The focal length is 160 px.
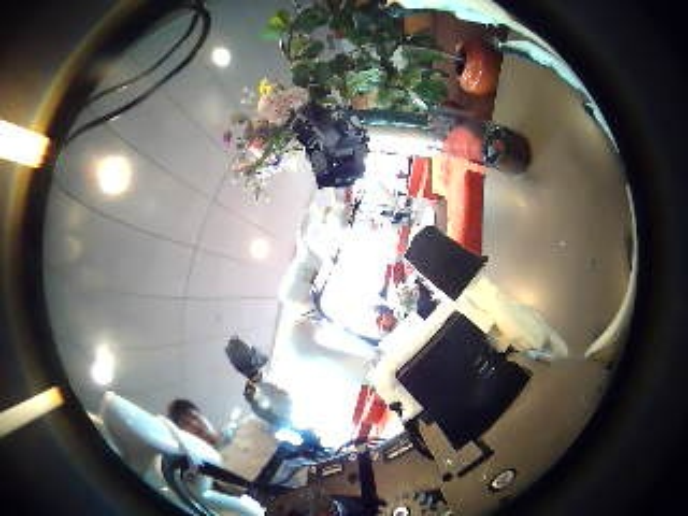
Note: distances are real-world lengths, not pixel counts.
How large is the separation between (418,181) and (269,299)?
3856 mm

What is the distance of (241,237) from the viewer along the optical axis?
86.96 inches

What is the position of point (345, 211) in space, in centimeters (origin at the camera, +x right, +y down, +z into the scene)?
(1.6, -12.8, 48.2)

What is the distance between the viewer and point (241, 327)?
2458 millimetres

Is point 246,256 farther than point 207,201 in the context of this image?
Yes

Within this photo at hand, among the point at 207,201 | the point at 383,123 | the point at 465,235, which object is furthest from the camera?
the point at 207,201

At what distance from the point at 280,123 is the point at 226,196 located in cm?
205.1

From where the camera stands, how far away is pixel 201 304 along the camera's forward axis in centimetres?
166.4

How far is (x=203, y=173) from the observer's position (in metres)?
1.38

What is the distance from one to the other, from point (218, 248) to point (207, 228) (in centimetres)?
31.1

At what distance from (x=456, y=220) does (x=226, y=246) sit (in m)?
2.53

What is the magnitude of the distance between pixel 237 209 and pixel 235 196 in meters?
0.19

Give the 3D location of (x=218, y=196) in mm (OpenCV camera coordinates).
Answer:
(-1520, -720, 1678)

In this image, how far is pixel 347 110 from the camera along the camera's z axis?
27.9 centimetres

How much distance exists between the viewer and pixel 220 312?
199.5cm

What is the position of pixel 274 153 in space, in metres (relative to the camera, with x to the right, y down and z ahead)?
(-0.163, -0.250, 0.349)

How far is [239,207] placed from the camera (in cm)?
205.2

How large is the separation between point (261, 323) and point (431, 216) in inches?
137.47

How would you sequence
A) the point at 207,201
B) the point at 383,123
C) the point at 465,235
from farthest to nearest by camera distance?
the point at 207,201
the point at 465,235
the point at 383,123

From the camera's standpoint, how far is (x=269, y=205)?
8.675 feet

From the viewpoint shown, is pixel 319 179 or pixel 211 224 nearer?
pixel 319 179

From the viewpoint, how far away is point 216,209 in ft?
5.55

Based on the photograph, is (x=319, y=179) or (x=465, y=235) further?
(x=465, y=235)
